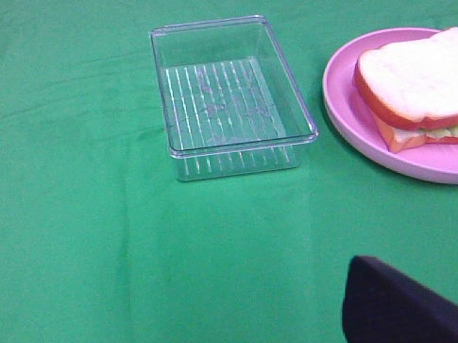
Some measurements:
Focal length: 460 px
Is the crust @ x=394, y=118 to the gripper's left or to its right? Right, as far as I can tell.
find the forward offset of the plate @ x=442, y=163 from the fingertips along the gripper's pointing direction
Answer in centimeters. Still 30 centimeters.
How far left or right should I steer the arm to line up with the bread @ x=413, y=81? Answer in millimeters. It comes to 242 millimeters right.
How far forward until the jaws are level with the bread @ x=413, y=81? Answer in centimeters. Something like 34 centimeters.
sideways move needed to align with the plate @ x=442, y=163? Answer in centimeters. Roughly 26 centimeters right for the plate @ x=442, y=163.
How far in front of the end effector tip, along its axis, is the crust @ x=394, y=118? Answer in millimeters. 318 millimeters along the approach axis.
